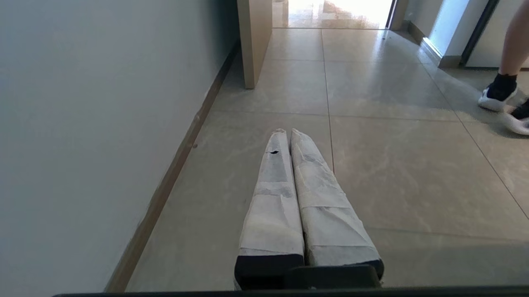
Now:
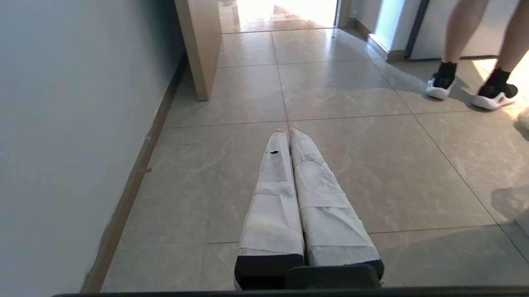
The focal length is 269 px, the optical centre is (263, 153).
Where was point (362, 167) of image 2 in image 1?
[401, 167]
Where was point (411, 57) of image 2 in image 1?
[467, 64]
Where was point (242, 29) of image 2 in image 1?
[292, 24]
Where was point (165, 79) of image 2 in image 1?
[217, 65]
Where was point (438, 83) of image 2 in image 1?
[492, 94]
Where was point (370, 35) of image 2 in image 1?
[424, 39]
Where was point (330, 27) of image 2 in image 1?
[382, 28]
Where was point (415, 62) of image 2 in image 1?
[470, 69]
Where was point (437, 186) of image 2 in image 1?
[480, 195]
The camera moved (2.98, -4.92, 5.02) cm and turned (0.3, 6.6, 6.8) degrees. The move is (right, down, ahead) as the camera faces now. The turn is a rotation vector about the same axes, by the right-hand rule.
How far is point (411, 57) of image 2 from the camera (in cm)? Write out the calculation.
Same point in image 1: (467, 64)
Lens distortion: small
Without the rotation = (467, 64) rotated by (-0.3, -6.6, -6.8) degrees = (411, 52)
Parallax in y = 52 − 57 = -5 px, too small to triangulate
Depth by eye ≈ 169.4 cm
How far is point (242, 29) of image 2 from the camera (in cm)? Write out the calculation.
Same point in image 1: (292, 24)
Lens distortion: small
Without the rotation = (292, 24) rotated by (-0.3, -6.6, -6.8) degrees = (246, 25)
Parallax in x = 246 − 242 = 4 px, too small to triangulate
Depth by eye ≈ 231.0 cm
